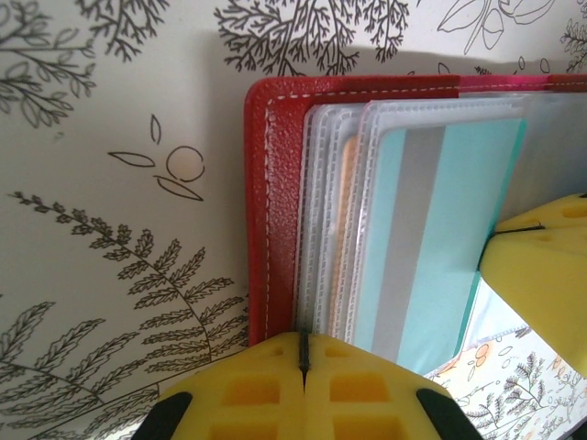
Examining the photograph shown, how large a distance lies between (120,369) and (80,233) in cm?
3.3

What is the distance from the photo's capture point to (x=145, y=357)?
0.08 meters

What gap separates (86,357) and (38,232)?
0.096 feet

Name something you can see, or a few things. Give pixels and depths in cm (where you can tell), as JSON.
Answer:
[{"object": "orange card", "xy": [345, 183], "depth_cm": 7.5}, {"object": "clear sleeves", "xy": [323, 229]}]

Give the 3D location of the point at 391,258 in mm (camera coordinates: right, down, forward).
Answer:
(23, 9, 88)

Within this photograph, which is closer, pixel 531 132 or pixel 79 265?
pixel 79 265

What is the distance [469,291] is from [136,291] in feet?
0.33

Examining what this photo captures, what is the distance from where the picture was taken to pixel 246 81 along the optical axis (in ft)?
0.23

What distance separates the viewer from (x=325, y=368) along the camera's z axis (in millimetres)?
71

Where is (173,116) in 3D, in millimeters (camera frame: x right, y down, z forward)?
(-23, -19, 66)

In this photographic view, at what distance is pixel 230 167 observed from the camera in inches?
2.96

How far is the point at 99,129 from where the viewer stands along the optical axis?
6.1cm

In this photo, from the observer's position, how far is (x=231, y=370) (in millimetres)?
71

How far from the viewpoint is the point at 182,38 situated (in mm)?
63

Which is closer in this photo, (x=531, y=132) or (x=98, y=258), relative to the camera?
(x=98, y=258)

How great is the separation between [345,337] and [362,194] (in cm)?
3.8

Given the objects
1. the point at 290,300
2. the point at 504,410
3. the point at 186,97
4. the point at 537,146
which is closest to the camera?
the point at 186,97

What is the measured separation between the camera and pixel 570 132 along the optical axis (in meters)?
0.12
